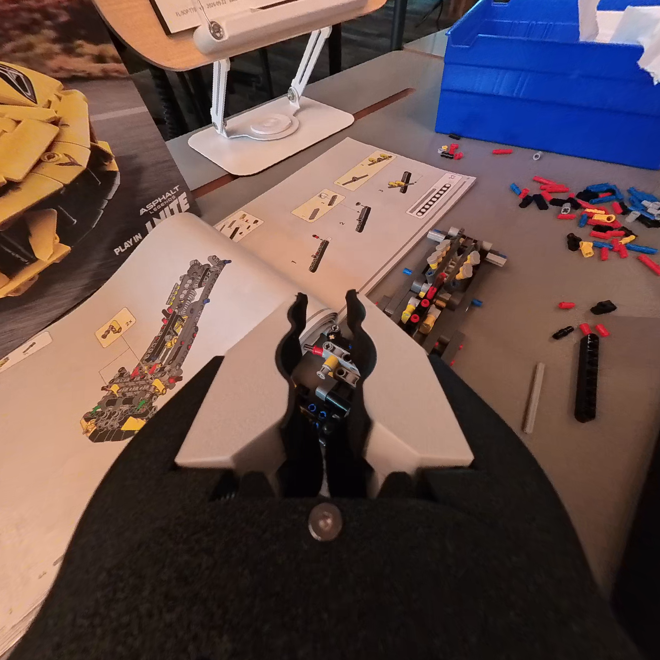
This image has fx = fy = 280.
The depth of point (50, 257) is 22.8 cm.
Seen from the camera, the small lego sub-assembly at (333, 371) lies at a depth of 19.3 cm.
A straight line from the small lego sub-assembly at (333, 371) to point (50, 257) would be 25.2 cm long.
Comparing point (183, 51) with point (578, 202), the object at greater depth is point (578, 202).
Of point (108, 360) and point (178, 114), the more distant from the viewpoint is point (178, 114).
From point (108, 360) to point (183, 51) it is 28.4 cm.
